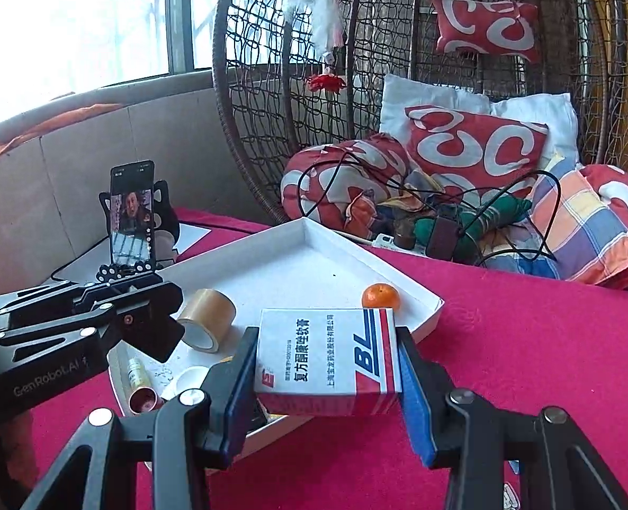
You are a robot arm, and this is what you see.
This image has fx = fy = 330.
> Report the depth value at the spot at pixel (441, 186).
Maybe 0.725 meters.
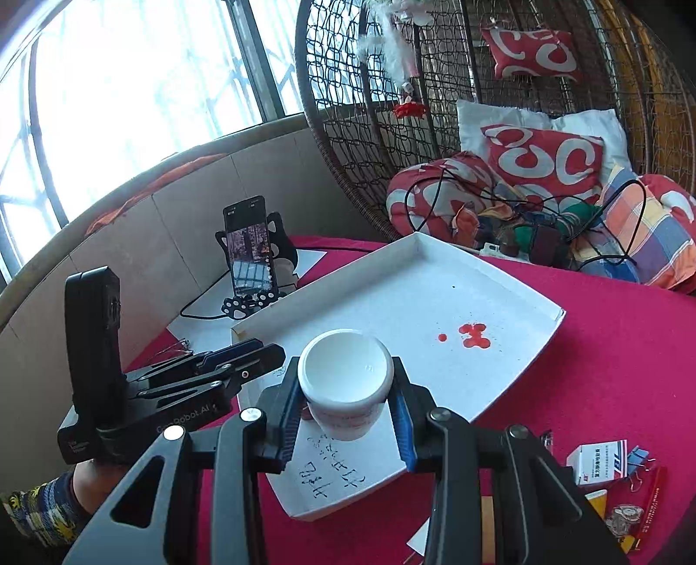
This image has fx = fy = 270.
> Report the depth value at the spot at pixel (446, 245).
Maybe 0.342 meters.
